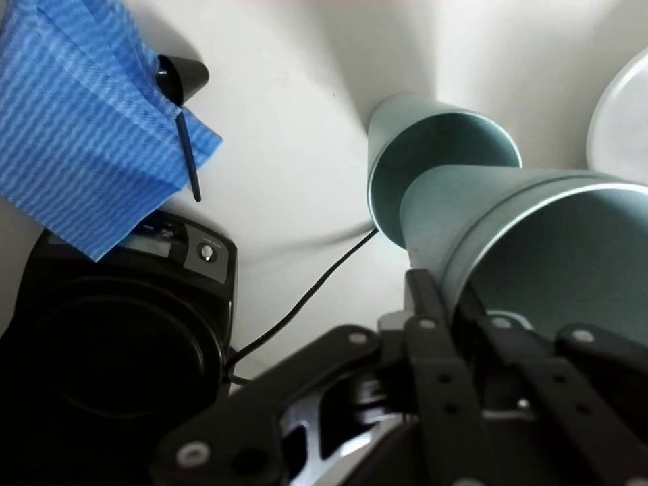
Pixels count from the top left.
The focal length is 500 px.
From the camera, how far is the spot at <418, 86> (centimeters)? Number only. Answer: 37.4
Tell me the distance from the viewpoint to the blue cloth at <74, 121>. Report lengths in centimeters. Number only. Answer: 36.1
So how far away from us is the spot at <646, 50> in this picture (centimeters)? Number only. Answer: 34.6
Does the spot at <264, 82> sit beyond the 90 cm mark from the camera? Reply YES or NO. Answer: NO
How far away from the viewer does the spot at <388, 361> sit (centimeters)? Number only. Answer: 12.0
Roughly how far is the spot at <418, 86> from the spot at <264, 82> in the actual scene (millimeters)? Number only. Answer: 115
